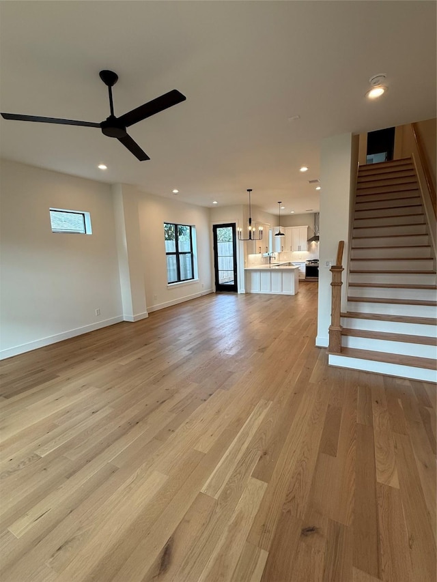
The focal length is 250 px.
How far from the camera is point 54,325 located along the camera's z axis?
14.2 ft

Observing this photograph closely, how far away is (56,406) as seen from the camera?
2486 mm

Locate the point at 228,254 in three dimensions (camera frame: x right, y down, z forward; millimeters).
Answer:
(331, -1232, 8430)

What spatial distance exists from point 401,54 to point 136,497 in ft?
11.7

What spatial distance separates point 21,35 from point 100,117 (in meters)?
0.96

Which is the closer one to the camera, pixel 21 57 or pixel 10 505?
pixel 10 505

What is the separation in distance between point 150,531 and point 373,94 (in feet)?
12.2

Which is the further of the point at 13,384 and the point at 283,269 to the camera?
the point at 283,269

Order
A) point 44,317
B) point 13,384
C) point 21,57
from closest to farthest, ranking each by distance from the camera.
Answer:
point 21,57 < point 13,384 < point 44,317

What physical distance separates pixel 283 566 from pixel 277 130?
12.0 feet

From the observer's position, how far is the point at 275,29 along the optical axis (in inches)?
64.2

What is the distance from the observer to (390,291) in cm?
348

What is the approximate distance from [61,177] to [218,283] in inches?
215

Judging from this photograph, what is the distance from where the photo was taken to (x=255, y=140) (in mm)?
3234

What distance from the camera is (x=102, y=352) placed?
383 cm

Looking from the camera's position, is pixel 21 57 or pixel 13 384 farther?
pixel 13 384

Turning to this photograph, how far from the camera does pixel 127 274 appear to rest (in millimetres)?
5391

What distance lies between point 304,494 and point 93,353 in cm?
335

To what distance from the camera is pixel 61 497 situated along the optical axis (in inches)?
60.8

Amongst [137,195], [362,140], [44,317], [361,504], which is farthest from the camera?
[362,140]

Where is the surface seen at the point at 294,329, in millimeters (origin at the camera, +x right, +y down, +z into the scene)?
(1361, 683, 4508)

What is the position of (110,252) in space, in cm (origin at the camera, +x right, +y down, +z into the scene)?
(-226, -80, 526)

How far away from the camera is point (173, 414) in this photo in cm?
228
